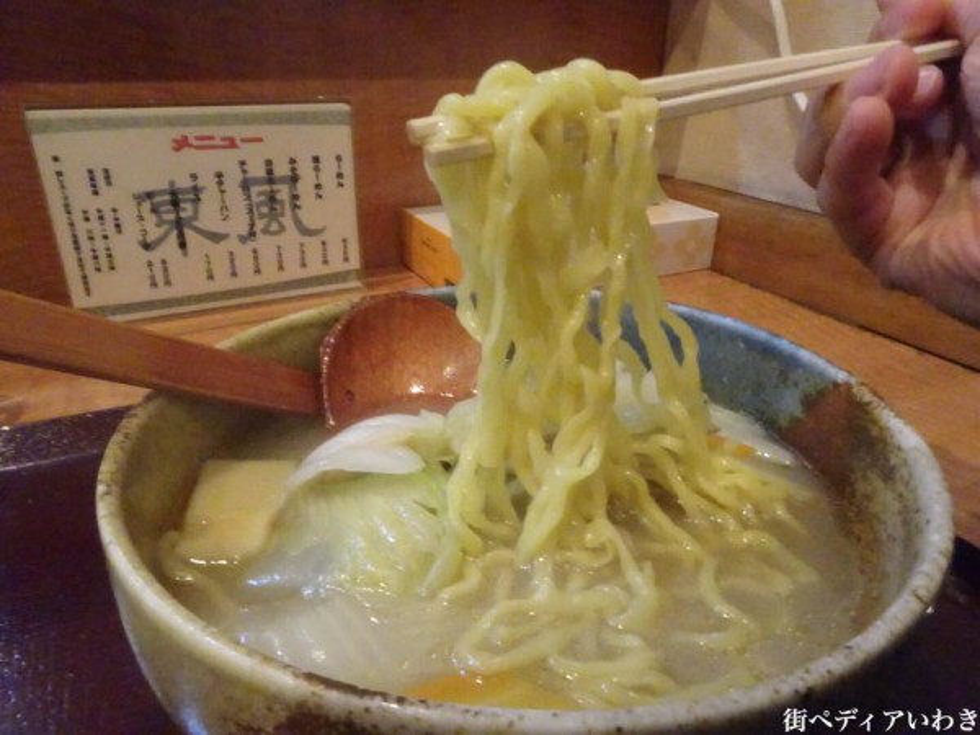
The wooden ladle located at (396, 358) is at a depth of 39 centimetres.
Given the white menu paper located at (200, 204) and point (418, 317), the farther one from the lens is the white menu paper located at (200, 204).
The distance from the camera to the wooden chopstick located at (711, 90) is 35 centimetres.
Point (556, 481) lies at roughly 33 centimetres from the camera.
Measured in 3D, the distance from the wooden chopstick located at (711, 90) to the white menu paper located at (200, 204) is 26 centimetres.
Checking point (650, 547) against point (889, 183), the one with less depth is point (650, 547).
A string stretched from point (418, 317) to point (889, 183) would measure 18 centimetres.
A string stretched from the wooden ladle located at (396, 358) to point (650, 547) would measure 11 centimetres.
